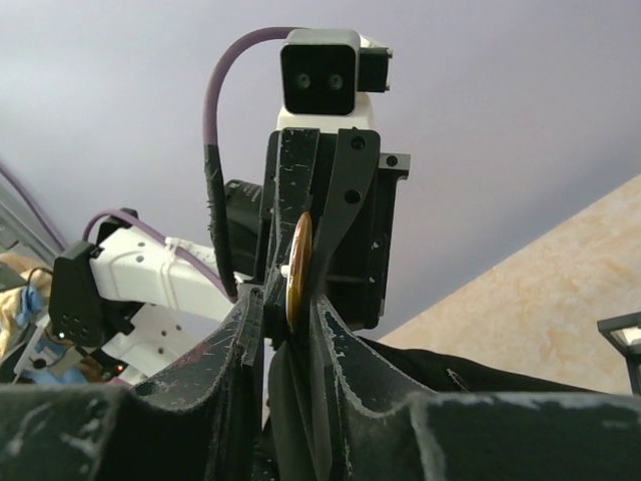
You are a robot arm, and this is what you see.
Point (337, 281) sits 219 millimeters from the camera.
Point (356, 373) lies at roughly 81 millimeters from the camera.
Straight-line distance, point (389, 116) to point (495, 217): 250 millimeters.
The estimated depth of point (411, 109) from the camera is 679 millimeters.
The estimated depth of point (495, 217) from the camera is 743 millimeters.
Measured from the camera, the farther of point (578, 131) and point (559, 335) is point (578, 131).
